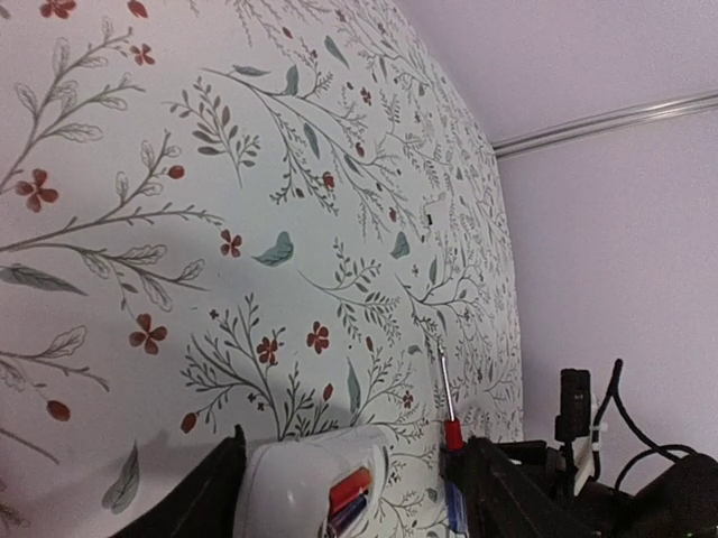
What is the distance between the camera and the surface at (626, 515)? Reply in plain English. Close to 0.196 meters.
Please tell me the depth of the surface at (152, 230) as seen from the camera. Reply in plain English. It's 0.127 meters away.
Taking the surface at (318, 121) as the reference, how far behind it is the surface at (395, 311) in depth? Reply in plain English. Approximately 0.038 meters.
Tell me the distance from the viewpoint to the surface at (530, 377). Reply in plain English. About 0.649 meters.
